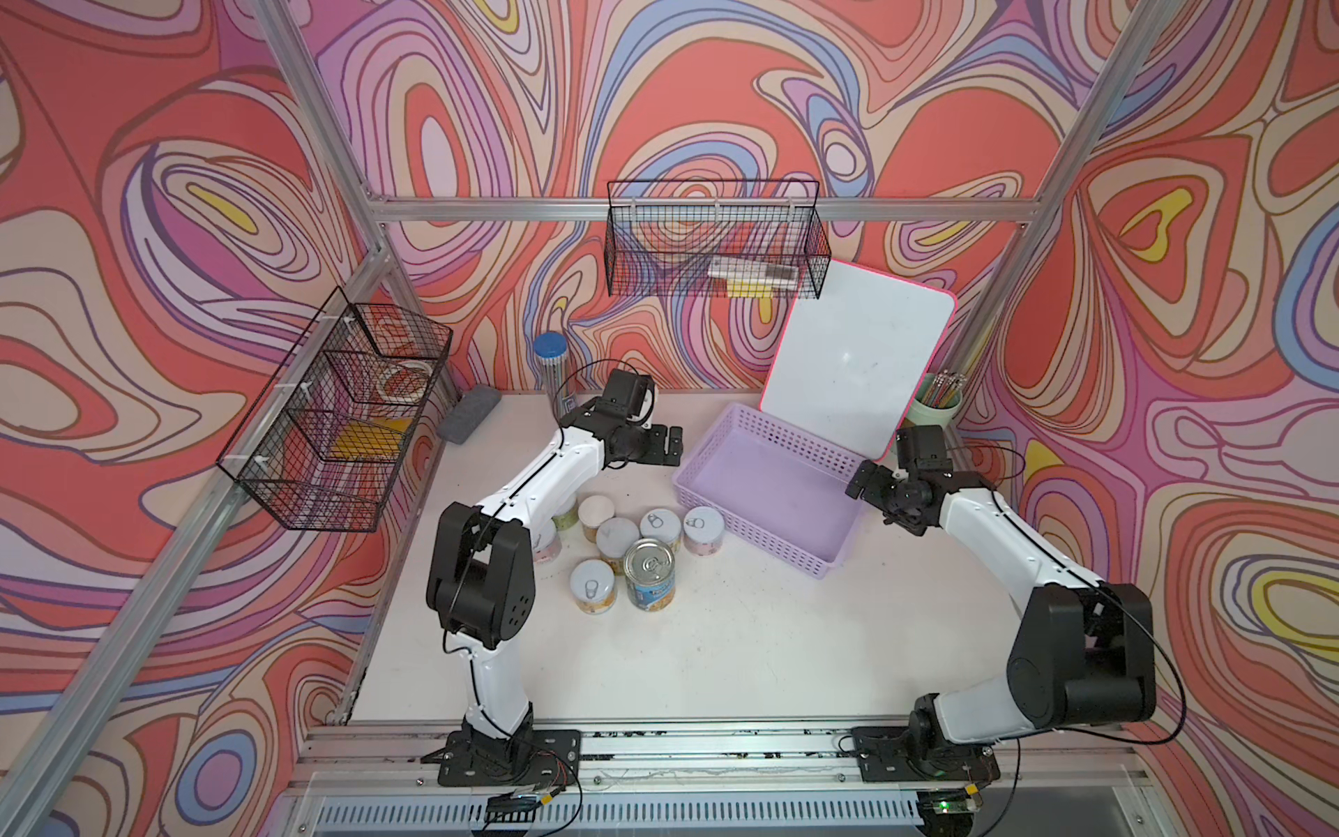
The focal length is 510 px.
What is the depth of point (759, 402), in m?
1.114
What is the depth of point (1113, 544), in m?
0.779
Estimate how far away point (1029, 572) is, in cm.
49.1
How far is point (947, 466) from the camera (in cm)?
70.5
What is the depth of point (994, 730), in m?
0.553
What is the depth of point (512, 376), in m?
1.231
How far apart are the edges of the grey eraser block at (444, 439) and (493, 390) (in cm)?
15.8
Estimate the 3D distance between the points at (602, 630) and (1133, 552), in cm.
82.1
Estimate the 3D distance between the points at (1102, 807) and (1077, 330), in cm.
71.5
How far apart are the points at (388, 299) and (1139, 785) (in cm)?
148.1
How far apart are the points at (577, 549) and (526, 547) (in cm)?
48.6
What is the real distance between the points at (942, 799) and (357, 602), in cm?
98.4
